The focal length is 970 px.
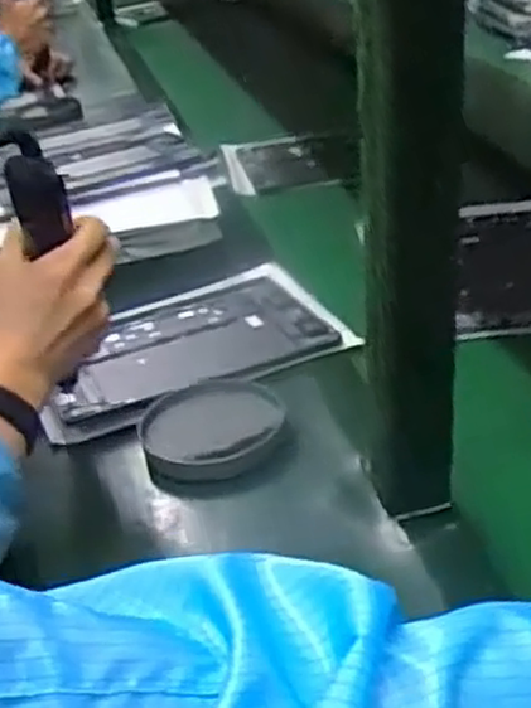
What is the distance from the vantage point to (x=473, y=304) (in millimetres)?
941

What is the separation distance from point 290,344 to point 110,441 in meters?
0.191

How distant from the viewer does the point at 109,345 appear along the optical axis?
0.916 metres

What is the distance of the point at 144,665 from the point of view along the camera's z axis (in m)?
0.277

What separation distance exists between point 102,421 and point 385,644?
52.2 centimetres

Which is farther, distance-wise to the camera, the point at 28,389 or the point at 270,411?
the point at 270,411

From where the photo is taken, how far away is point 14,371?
686mm

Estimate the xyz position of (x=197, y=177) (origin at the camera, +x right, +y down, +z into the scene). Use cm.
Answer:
(-8.1, -20.7, 115.3)

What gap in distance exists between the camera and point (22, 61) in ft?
6.123

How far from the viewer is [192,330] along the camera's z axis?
936 millimetres

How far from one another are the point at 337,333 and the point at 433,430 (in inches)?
7.62

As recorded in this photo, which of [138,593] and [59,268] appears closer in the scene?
[138,593]

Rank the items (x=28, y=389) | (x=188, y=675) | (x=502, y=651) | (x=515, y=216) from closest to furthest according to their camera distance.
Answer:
1. (x=188, y=675)
2. (x=502, y=651)
3. (x=28, y=389)
4. (x=515, y=216)

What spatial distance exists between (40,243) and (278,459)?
0.237 m

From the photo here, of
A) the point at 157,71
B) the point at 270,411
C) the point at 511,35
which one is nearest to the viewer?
the point at 270,411

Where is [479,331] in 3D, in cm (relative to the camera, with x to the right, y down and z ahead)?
(19.4, -1.9, 89.1)

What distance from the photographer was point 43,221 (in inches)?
27.03

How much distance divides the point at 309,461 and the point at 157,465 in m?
0.116

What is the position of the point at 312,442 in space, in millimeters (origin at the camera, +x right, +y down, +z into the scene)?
(36, 69, 750)

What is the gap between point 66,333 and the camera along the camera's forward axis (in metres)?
0.700

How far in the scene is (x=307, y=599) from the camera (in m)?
0.324

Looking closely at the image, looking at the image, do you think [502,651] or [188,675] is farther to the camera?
[502,651]

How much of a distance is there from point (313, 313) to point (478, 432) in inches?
7.84
